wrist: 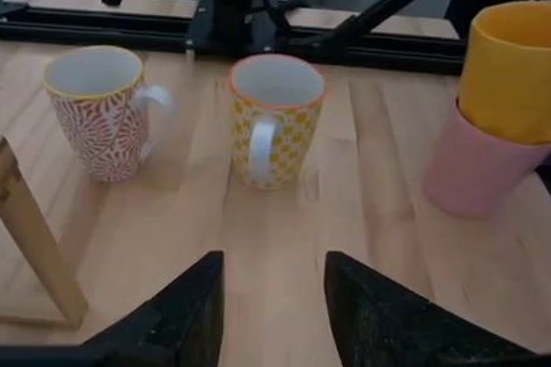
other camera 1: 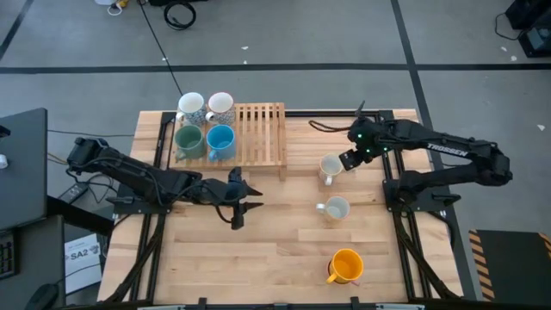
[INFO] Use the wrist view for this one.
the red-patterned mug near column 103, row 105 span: 5 in
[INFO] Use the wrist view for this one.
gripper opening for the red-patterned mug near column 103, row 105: 3 in
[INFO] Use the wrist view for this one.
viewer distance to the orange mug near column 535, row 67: 11 in
